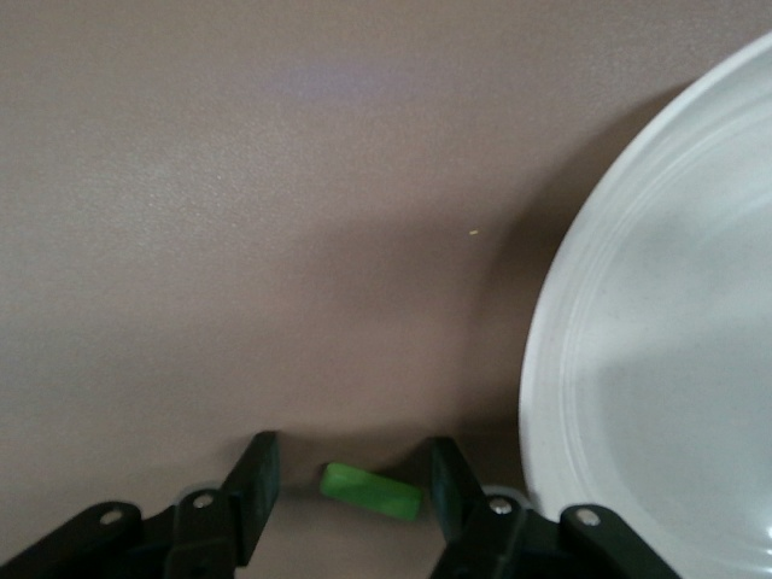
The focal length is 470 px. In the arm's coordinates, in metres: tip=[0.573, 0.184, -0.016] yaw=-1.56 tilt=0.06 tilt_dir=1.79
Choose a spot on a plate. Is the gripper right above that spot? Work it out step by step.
Plate: at (647, 386)
Going straight down, the gripper lands at: (358, 461)
Error right in the image ≈ 0.089 m
Error up in the image ≈ 0.034 m
Image right, in the arm's axes = (cos(yaw), sin(yaw)) = (cos(-1.56), sin(-1.56)) = (0.011, -1.000)
Image up, in the arm's axes = (-sin(yaw), cos(yaw)) = (1.000, 0.011)
Move = error right * image right + error up * image up = 0.089 * (0.011, -1.000) + 0.034 * (1.000, 0.011) = (0.035, -0.089) m
Target = tip + move = (0.573, 0.184) + (0.035, -0.089) = (0.608, 0.095) m
Length of the move = sqrt(0.035^2 + (-0.089)^2) = 0.096 m
Lined up (within 0.02 m)? 0.096 >= 0.02, so no
